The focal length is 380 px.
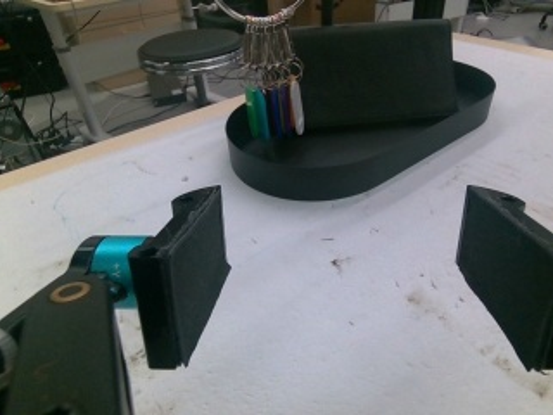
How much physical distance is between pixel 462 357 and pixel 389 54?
282 millimetres

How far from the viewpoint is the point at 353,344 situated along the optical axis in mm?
183

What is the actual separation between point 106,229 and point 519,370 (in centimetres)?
26.5

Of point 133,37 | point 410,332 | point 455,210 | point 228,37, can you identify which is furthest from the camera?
point 133,37

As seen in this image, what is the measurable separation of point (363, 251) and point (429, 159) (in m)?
0.13

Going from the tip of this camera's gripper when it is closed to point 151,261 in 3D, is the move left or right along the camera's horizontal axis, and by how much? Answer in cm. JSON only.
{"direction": "left", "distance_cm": 4.4}

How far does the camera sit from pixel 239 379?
17.6 cm

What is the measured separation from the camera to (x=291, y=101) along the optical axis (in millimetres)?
315

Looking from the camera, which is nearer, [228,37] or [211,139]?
[211,139]

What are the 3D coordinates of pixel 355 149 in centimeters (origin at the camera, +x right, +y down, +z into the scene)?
(7.2, -5.2, 33.4)

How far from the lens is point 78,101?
1606 millimetres

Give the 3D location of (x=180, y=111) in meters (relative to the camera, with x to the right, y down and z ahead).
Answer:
(-0.495, -0.500, 1.994)

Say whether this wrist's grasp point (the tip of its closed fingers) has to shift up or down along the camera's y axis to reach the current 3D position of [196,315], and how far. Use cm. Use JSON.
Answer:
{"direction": "down", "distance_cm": 1.8}

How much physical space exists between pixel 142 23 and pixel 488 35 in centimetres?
235.5

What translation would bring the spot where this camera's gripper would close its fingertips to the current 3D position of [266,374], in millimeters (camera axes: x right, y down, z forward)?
(-24, 72, 65)

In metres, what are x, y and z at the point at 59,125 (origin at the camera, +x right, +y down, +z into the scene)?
(-1.035, -0.394, 1.875)

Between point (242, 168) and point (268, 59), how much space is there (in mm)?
89

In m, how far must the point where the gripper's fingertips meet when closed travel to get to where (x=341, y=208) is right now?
0.16

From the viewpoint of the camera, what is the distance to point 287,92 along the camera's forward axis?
0.31 metres

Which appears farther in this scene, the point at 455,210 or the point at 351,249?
the point at 455,210

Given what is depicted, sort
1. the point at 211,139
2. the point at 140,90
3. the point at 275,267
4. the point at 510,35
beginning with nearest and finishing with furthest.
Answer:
1. the point at 275,267
2. the point at 211,139
3. the point at 140,90
4. the point at 510,35

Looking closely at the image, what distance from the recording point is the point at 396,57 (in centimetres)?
35.0

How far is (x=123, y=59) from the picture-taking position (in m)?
1.68

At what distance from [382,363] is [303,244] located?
0.302 feet

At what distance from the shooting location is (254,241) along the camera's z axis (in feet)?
0.82

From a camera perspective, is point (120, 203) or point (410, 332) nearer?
point (410, 332)

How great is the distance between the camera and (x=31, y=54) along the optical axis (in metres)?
2.22
